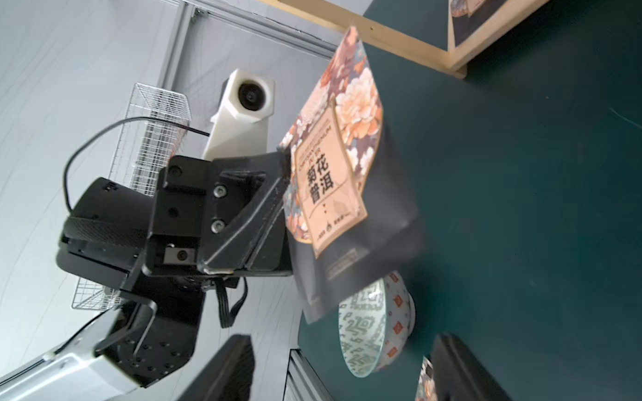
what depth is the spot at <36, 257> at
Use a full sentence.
Measured from the camera, the spot at <36, 257> is 639 mm away.
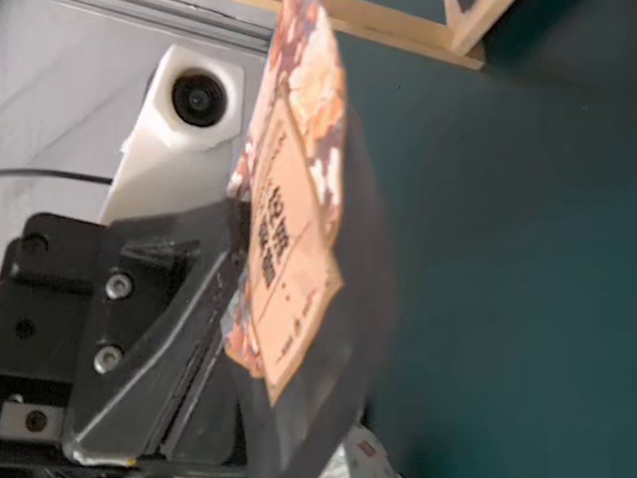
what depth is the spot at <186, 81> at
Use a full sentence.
Measured from the camera, the spot at <186, 81> is 216 mm away.
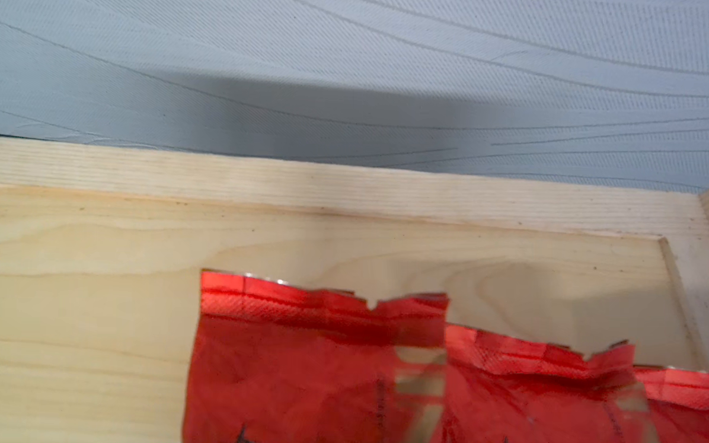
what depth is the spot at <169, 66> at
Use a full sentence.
Measured from the camera, the spot at <169, 66> is 310 mm away.
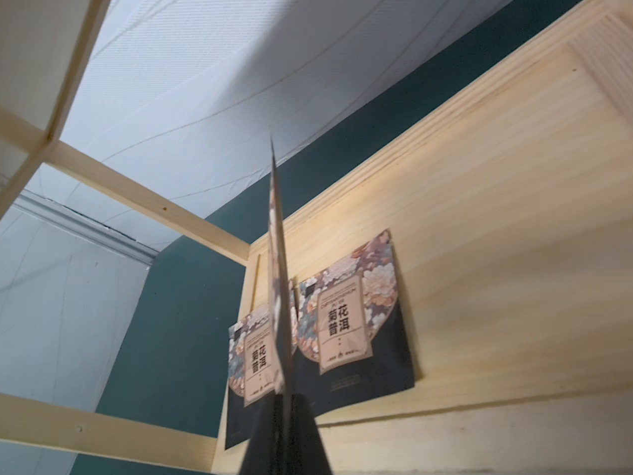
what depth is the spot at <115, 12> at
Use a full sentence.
Measured from the camera, the spot at <115, 12> is 307 mm away.
